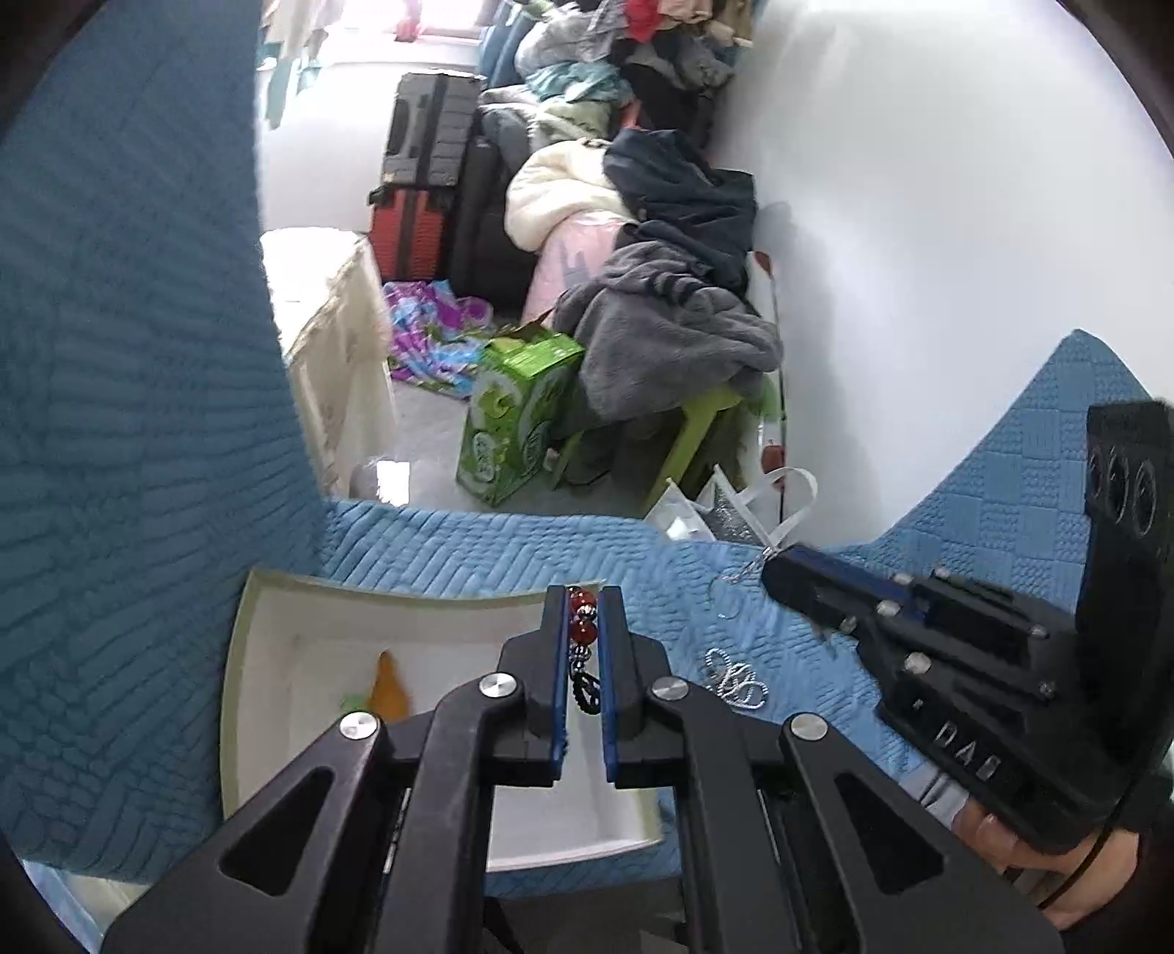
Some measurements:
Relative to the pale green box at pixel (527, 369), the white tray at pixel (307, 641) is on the left in the image.
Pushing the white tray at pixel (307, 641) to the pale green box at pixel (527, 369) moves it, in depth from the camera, farther
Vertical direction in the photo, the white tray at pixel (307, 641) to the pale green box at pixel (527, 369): up.
